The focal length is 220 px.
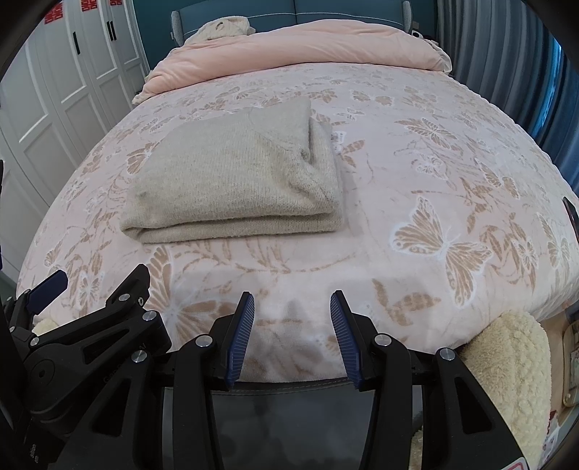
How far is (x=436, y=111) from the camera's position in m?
0.446

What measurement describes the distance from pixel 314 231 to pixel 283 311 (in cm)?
8.3

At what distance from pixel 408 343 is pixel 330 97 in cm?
54.8

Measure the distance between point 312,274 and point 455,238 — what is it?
17.4cm

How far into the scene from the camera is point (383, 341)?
0.073 meters

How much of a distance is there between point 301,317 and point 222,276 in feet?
0.275

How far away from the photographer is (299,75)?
2.080 feet

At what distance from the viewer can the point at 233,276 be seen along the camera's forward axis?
0.206 metres

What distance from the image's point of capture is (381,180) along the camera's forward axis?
270 mm

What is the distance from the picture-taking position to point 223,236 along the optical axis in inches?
8.86

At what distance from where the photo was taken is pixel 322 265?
0.677 feet

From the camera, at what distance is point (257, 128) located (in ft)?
0.822

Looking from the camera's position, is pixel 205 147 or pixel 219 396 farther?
pixel 205 147

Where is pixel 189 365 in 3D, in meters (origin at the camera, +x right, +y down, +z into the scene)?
(-0.034, 0.041, 0.061)

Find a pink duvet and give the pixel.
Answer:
[308, 47]

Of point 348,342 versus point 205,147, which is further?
point 205,147

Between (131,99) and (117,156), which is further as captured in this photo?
(131,99)

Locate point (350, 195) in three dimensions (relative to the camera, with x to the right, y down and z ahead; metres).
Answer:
(0.071, -0.057, 0.256)
